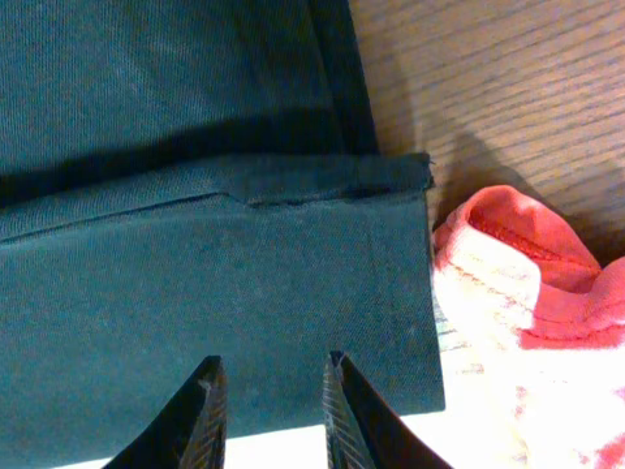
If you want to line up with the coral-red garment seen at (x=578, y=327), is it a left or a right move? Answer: Right.
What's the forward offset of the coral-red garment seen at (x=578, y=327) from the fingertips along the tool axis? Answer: 30 millimetres.
